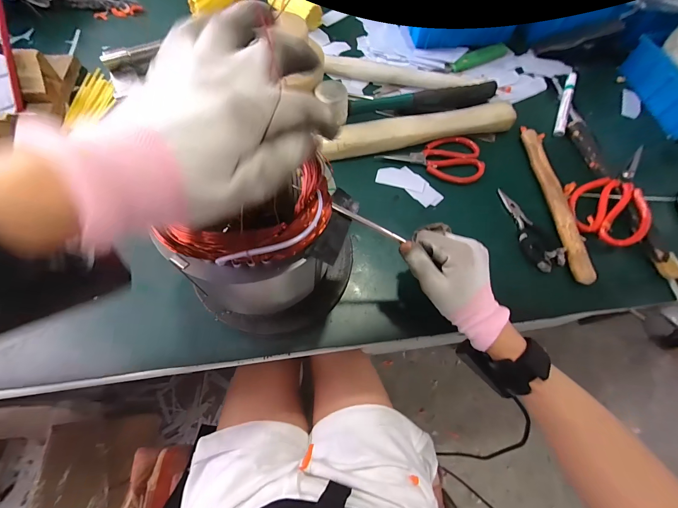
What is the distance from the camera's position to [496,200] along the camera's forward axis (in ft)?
1.445

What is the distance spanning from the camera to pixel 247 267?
0.792ft

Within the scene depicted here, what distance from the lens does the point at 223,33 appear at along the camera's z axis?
166mm

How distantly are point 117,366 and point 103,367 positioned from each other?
1.4 cm

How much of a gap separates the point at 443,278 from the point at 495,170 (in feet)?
0.834

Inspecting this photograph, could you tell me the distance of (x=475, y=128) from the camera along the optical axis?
1.544 ft

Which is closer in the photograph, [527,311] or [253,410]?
[527,311]

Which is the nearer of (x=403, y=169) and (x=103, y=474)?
(x=403, y=169)

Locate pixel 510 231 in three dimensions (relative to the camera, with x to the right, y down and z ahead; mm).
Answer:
(235, -32, 419)

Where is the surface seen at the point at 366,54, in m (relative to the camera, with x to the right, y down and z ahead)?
(0.050, -0.363, 0.556)

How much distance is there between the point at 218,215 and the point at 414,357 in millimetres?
1011

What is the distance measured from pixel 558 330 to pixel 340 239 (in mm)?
1273

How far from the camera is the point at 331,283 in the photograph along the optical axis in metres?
0.362

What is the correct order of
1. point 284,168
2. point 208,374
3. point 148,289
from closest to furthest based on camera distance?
point 284,168 < point 148,289 < point 208,374

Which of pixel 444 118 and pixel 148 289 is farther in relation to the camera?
pixel 444 118

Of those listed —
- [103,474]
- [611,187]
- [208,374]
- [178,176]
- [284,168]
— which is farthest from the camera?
[208,374]

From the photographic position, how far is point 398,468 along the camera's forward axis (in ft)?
1.425

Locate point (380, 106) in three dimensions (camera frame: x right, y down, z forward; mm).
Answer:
(62, -220, 456)

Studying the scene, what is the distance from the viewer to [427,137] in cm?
45.9

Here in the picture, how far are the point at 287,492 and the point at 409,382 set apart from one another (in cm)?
67.9

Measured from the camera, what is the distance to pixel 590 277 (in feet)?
1.244

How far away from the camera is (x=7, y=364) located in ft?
1.069

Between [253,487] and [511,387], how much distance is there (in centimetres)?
36.1
